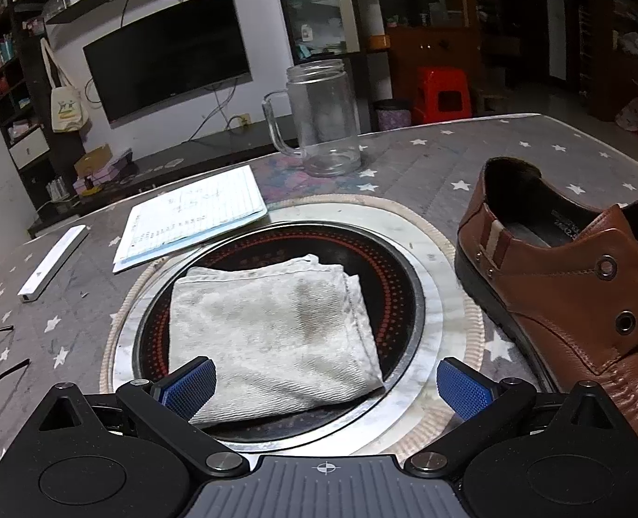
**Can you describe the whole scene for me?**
A gripper with blue pads reaches over a table with a grey, star-patterned cover, where a folded whitish cloth lies on a round black surface with a pale rim. Around it are a brown shoe, a glass mug, a sheet with writing on it and a slim white bar. In the background there is a wall-mounted TV, dark shelving and a red stool.

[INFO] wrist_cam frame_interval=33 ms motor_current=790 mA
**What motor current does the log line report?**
The log line reports a motor current of 790 mA.

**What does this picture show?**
It shows a gripper facing a folded cloth on a round black panel in a table, with a brown shoe, a glass mug and a written sheet nearby, in a living room.

**From where this photo was taken, how far away is the point at x=554, y=336? Answer in centimetres.**
14.0

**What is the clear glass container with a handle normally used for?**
Holding drinks

**Compared to the point at x=526, y=302, how much farther from the lens is the slim white bar @ x=52, y=262? Answer in centimetres.**
21.0

**Say the depth of the point at x=380, y=205. Answer in centimetres.**
33.7

